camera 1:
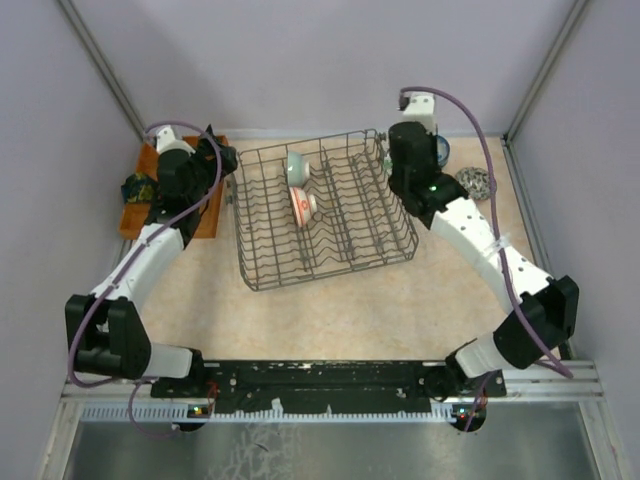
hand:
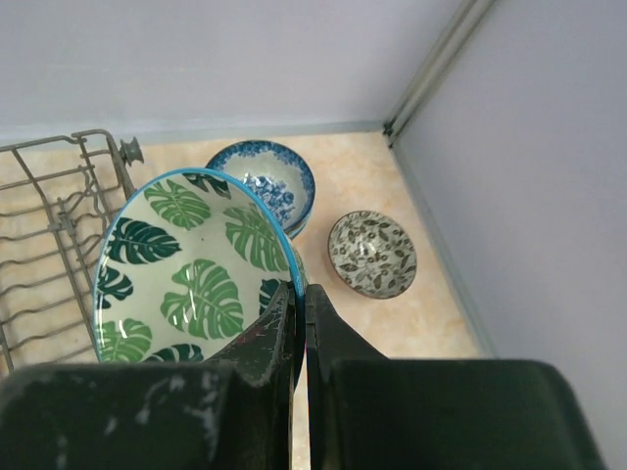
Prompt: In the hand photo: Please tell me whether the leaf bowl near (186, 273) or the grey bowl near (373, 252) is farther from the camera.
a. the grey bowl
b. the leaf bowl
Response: a

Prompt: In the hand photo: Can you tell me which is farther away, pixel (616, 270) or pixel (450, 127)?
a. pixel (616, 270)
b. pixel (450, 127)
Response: b

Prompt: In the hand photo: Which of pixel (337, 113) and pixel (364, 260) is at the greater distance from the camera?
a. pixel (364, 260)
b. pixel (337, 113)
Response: b

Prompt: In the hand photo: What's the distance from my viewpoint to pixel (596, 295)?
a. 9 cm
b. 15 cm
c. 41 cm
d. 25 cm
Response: c

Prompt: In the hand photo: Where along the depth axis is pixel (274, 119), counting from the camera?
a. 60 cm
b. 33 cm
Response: a

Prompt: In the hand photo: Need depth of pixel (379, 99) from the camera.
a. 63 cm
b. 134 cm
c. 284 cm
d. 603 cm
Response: a

